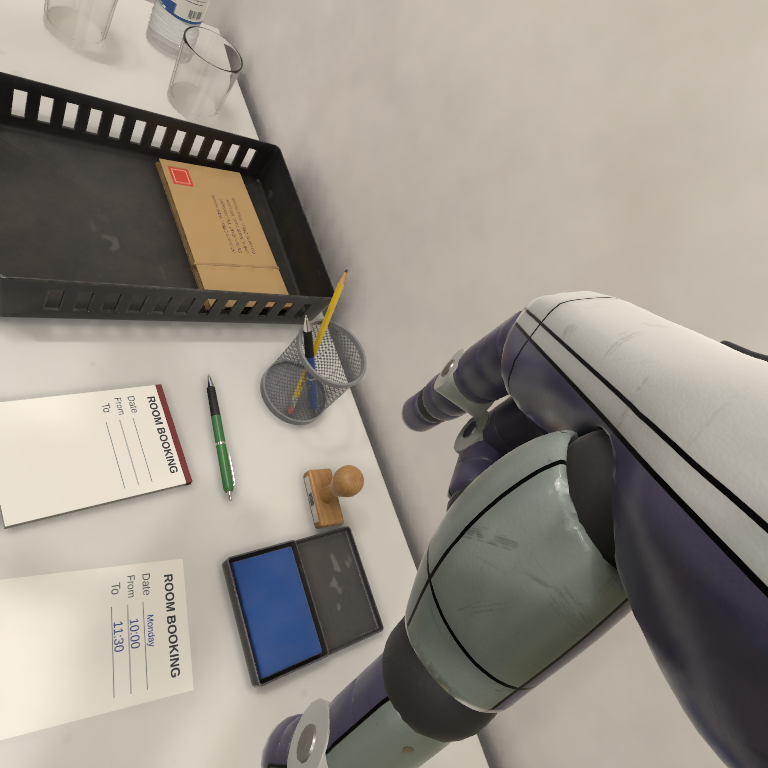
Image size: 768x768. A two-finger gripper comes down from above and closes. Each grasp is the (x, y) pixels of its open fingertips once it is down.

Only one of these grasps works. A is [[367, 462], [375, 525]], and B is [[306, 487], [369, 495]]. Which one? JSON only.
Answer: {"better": "B", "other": "misses"}

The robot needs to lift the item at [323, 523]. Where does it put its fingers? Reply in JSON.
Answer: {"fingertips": [[334, 454], [353, 520]]}

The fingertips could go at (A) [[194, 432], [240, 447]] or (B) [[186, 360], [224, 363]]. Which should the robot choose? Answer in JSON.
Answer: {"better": "A", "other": "misses"}

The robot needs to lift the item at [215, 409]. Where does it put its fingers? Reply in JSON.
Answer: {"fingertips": [[202, 437], [231, 436]]}

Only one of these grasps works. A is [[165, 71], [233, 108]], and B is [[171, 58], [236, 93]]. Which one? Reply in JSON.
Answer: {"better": "B", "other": "slips"}

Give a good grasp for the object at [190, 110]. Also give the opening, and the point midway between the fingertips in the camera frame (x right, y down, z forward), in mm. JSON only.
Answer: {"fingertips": [[173, 48], [238, 87]], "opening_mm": 90, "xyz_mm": [-241, -430, 752]}

